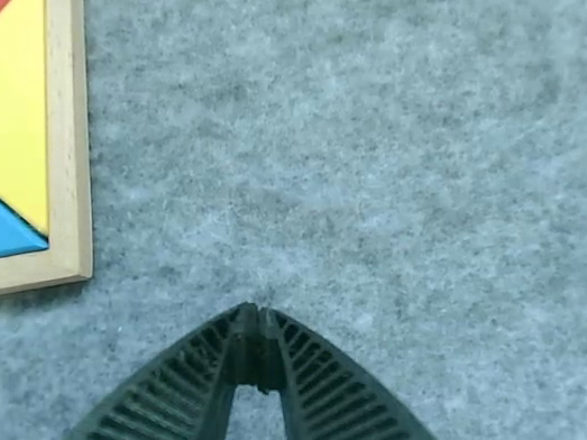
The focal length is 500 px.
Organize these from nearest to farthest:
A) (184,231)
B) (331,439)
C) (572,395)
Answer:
(331,439) → (572,395) → (184,231)

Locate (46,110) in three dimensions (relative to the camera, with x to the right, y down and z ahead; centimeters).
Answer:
(-7.8, -3.5, 16.0)

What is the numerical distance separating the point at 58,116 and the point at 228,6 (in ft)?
0.217

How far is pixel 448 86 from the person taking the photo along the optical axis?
0.503 ft

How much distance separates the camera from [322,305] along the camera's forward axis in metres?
0.143

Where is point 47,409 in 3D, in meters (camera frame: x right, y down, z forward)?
(-0.071, 0.055, 0.147)

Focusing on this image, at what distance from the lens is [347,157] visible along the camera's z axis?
152 millimetres

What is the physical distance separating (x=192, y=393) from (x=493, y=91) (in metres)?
0.119

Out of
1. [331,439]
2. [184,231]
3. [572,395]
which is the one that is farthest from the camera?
[184,231]

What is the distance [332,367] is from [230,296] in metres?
0.052

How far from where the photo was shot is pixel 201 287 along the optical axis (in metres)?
0.149

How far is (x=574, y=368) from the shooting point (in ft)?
0.430

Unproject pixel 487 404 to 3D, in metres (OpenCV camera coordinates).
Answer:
(0.050, 0.048, 0.132)

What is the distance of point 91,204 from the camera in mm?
159

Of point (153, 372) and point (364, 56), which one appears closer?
point (153, 372)

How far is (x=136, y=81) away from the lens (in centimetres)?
16.9

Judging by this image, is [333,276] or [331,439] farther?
[333,276]

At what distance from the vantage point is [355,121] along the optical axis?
155 millimetres

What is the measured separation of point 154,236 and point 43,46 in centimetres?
7.4

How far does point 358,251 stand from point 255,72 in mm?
67

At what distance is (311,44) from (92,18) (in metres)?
0.079

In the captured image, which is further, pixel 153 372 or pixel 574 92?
pixel 574 92

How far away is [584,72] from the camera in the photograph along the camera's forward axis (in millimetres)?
148
